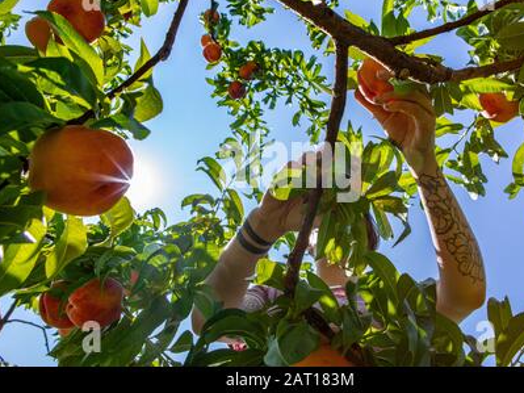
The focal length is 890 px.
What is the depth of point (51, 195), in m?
1.18
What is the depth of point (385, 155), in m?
1.53
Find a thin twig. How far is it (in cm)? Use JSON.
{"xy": [318, 191], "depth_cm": 136.4}
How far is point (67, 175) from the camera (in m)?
1.17
